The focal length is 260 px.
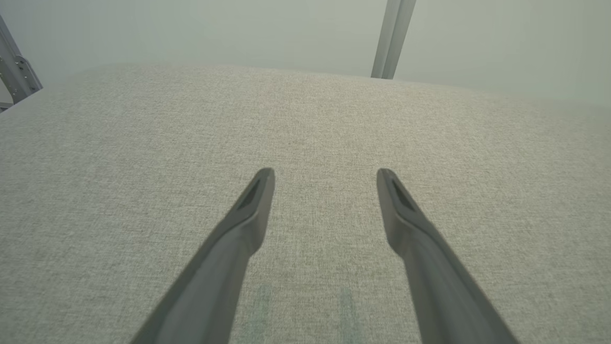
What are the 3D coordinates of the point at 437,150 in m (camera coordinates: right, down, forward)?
(0.129, -0.021, 0.244)

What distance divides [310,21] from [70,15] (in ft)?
1.815

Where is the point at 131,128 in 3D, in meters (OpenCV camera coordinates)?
(-0.159, -0.040, 0.241)

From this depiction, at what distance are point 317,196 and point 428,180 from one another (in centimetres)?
9.7

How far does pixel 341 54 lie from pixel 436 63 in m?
0.259

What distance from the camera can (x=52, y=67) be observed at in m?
0.661

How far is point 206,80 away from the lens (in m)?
0.326

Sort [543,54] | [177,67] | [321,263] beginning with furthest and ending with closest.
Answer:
[543,54]
[177,67]
[321,263]

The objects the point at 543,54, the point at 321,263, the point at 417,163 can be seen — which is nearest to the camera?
the point at 321,263

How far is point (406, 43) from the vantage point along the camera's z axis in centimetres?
63.7

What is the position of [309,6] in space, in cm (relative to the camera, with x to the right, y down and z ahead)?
(1.0, -38.6, 58.3)

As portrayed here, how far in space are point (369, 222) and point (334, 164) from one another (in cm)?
6.1

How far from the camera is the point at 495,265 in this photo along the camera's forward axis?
6.38 inches

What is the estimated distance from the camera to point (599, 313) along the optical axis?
143 mm

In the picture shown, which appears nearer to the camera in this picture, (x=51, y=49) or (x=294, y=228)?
(x=294, y=228)

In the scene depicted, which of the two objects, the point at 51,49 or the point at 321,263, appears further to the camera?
the point at 51,49

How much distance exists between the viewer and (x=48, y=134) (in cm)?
22.8

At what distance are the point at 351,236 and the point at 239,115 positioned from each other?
0.170 metres

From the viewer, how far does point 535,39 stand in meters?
0.594

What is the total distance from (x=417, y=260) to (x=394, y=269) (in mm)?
95

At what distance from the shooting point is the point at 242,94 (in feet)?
0.997

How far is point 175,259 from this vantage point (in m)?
0.156

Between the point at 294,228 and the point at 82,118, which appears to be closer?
the point at 294,228
